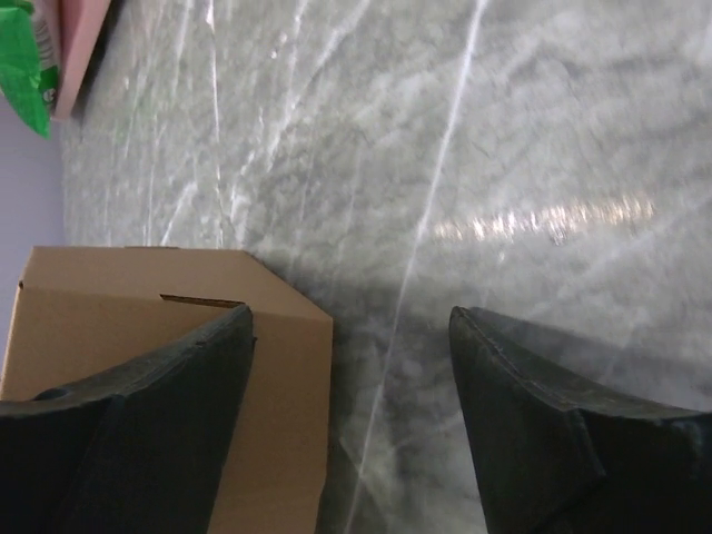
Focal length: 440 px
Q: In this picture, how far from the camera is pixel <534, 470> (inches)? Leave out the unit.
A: 2.9
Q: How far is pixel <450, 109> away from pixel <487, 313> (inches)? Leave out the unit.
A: 2.8
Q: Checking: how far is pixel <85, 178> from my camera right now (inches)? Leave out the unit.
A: 21.1
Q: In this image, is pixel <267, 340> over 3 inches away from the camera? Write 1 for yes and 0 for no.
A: 1
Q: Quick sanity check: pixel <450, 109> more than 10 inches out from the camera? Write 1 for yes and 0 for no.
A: 0
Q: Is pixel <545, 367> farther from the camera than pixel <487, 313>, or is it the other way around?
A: pixel <487, 313>
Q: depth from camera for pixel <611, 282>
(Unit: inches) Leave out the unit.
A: 4.6
